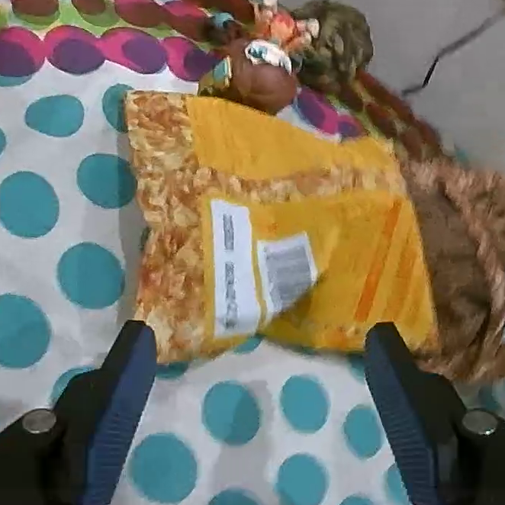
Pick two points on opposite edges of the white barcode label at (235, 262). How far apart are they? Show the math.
Real span: about 4.5 cm
Edge pixels: (233, 204), (238, 334)
Apparent span = sqrt((238 - 233)^2 + (334 - 204)^2) = 130 px
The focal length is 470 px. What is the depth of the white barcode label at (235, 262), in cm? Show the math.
Distance = focal length * real span / apparent span = 470 * 4.5 / 130 = 16.3 cm
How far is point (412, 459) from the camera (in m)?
0.08
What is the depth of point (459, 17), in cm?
29.4
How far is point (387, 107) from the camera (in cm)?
33.0
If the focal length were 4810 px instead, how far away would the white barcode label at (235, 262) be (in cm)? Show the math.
Distance = focal length * real span / apparent span = 4810 * 4.5 / 130 = 166.5 cm
